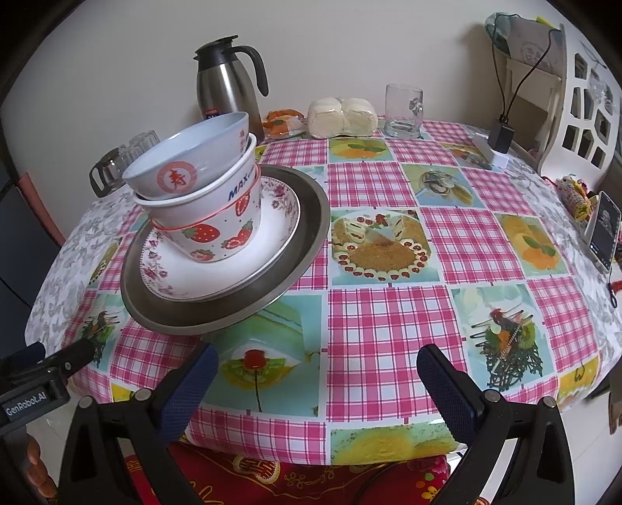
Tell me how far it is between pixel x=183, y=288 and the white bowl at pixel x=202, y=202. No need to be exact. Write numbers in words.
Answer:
nine centimetres
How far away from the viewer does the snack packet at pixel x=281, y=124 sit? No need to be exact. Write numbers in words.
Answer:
forty-four centimetres
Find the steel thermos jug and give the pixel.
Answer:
x=229, y=85
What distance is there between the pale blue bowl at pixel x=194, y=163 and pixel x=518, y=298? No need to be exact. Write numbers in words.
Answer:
thirty-three centimetres
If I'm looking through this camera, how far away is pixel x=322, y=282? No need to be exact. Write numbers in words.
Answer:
twenty-four centimetres
